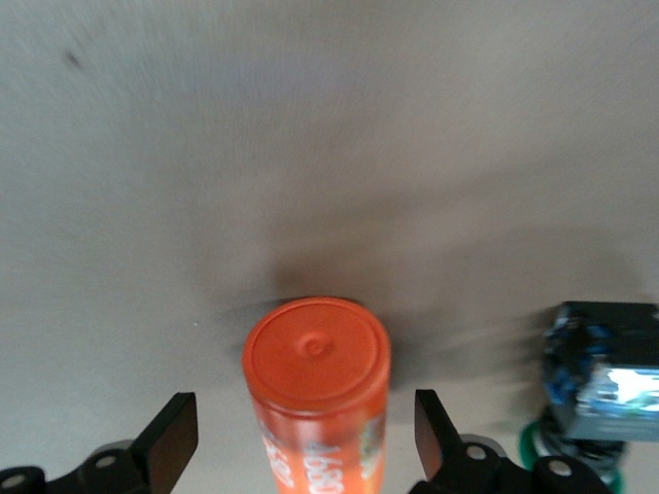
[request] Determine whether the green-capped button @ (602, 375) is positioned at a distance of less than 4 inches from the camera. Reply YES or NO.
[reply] NO.
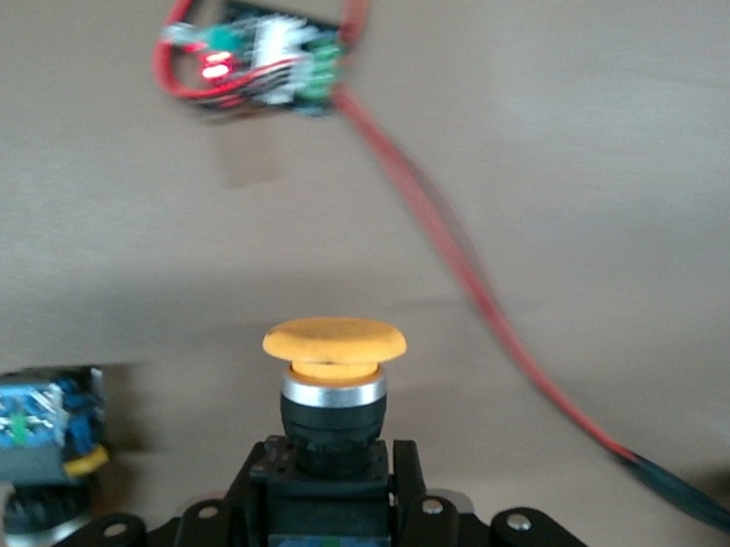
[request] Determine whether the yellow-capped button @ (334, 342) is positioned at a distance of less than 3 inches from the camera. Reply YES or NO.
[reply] NO.
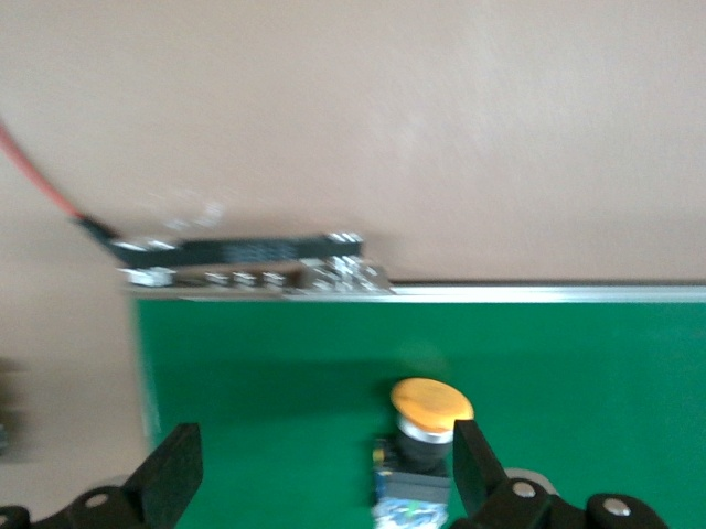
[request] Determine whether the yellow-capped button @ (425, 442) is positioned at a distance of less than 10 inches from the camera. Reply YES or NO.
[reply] YES.
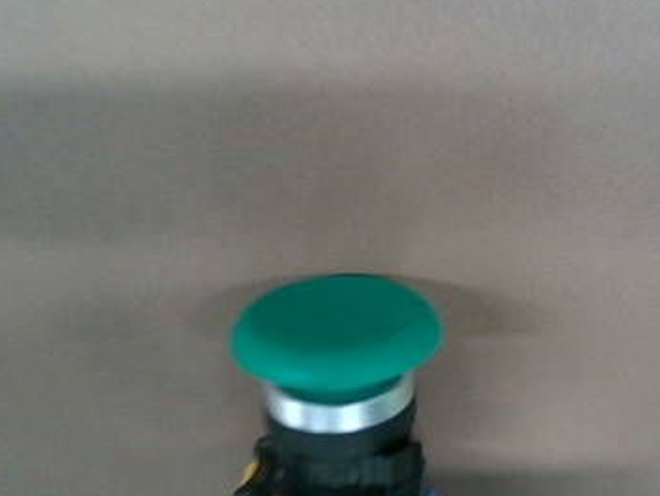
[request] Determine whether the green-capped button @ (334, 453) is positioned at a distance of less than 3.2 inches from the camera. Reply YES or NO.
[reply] NO.
